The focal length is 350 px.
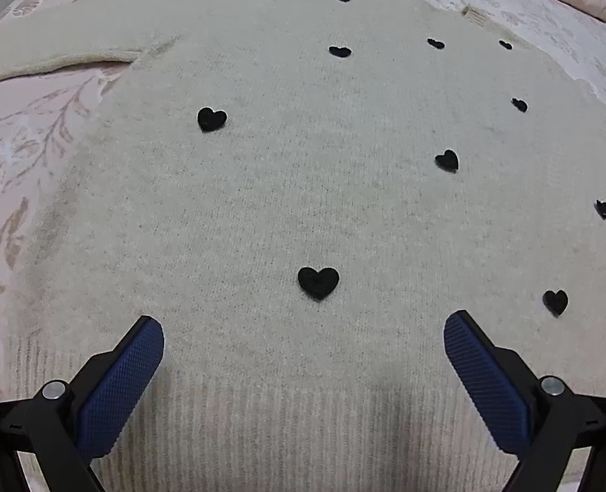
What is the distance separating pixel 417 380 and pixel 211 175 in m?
0.155

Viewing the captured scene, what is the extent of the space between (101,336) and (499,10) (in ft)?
2.318

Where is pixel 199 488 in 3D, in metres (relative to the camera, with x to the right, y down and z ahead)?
(-0.044, 0.106, 0.118)

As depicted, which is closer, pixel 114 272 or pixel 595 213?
pixel 114 272

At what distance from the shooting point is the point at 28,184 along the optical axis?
0.179m

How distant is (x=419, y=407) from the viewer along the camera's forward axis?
143 mm

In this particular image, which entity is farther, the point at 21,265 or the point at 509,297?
the point at 509,297

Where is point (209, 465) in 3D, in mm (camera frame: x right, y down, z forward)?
(-39, 96, 124)

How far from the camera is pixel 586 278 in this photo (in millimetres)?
186

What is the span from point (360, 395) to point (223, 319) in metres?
0.071

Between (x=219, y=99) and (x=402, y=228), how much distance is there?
14.9 cm

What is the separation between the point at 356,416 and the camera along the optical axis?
0.140m

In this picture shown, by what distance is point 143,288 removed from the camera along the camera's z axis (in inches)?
6.10

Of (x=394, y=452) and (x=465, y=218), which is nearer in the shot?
(x=394, y=452)

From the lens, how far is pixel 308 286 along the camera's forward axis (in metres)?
0.166

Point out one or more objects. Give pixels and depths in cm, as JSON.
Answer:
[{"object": "cream sweater", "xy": [280, 165], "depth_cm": 20.0}]

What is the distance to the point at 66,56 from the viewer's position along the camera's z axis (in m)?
0.238

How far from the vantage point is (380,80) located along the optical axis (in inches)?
9.87
